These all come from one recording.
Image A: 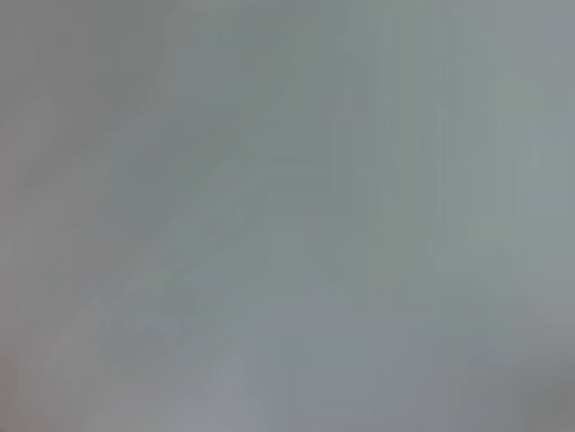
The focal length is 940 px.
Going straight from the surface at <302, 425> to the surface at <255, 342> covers 2.1cm.
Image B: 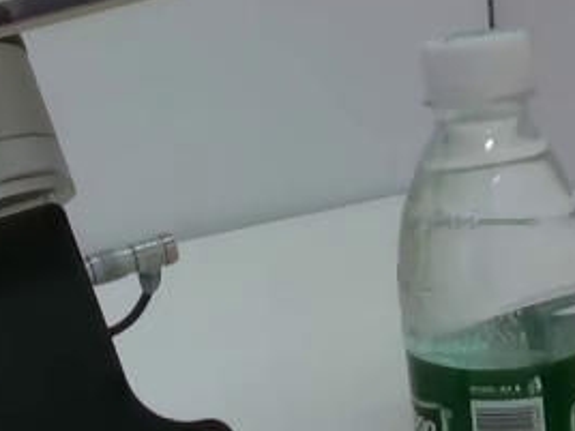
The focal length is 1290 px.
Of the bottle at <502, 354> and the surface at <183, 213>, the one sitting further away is the surface at <183, 213>.
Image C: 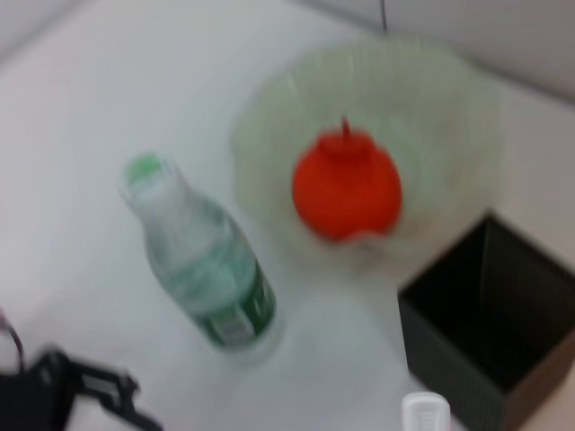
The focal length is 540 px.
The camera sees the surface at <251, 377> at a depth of 40.0cm.
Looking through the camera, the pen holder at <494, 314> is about 37.0cm away.
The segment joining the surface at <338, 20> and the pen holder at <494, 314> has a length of 37.6cm.
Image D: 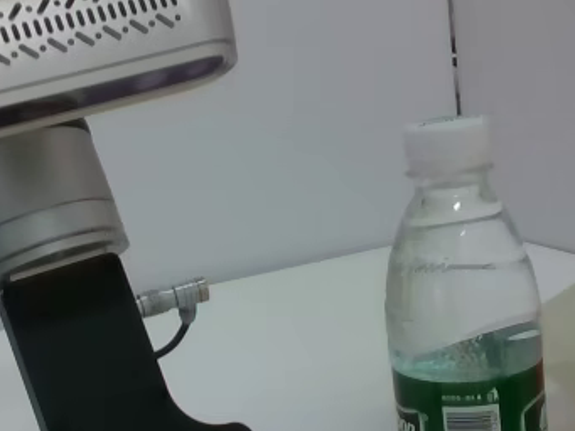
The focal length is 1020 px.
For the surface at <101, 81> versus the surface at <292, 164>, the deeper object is the surface at <292, 164>.
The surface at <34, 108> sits 27.2cm from the camera.
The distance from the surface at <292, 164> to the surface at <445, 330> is 55.9cm.
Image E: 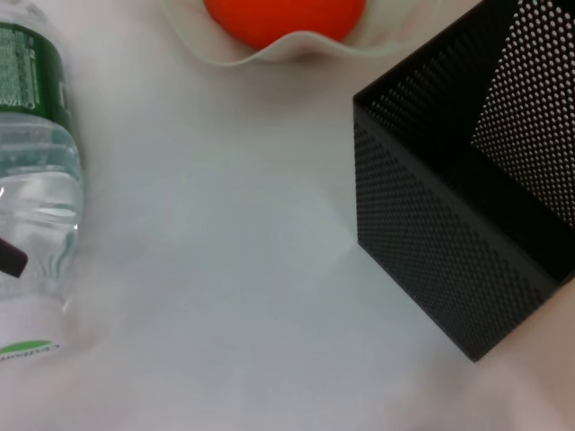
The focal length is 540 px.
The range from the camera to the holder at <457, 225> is 14.7cm.
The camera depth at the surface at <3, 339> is 20.6cm.
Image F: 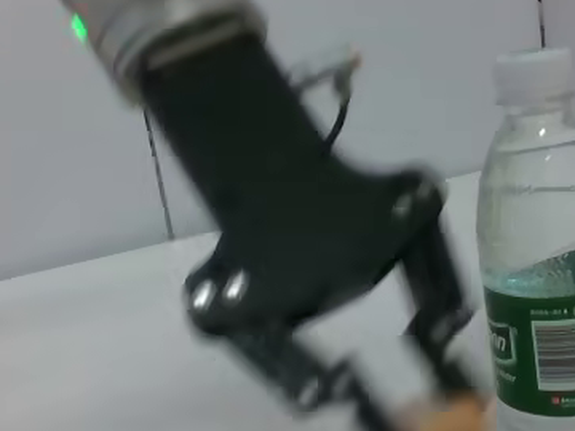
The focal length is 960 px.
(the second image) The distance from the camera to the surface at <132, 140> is 90.9cm.
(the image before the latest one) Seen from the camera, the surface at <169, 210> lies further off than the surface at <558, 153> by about 6.0cm.
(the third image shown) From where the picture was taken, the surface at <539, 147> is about 45.5cm away.
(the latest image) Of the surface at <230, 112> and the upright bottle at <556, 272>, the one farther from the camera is the upright bottle at <556, 272>.
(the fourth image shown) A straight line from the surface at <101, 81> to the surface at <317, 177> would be 68.2cm long.
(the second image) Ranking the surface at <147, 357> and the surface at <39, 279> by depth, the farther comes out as the surface at <147, 357>.
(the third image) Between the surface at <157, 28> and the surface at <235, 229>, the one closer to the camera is the surface at <235, 229>.
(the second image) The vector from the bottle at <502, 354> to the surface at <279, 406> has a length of 22.5cm.
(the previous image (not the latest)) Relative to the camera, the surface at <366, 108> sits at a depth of 15.9cm.
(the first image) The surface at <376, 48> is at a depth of 21.9cm.
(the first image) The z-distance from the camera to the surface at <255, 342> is 21.4cm.
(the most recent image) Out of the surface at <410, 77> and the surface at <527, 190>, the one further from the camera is the surface at <410, 77>.
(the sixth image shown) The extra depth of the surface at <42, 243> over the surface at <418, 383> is 35.3cm.
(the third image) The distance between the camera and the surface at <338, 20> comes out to 60.3cm.
